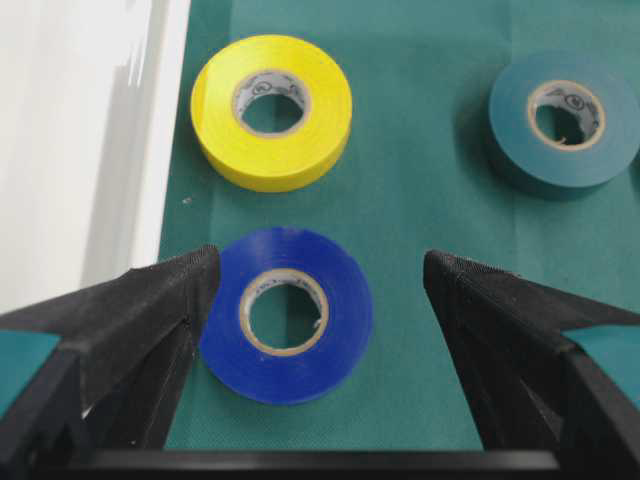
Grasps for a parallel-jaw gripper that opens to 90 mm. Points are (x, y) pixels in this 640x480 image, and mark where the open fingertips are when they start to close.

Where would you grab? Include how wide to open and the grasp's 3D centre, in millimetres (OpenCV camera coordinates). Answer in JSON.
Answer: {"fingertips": [[177, 121], [365, 114]], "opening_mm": 90, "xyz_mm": [-18, -56, 305]}

